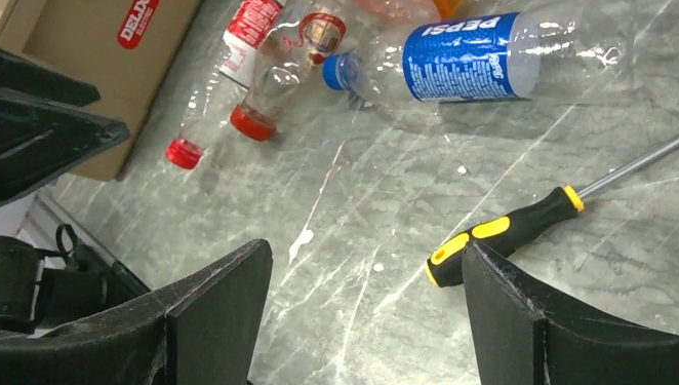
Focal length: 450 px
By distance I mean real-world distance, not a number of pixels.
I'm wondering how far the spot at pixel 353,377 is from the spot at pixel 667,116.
26.7 cm

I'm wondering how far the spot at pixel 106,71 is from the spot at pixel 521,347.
57.5 cm

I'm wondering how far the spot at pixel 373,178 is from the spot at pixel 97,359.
30.3 cm

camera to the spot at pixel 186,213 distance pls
49.7 cm

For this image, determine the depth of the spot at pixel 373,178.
35.9 cm

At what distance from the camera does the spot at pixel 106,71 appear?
54.1 cm

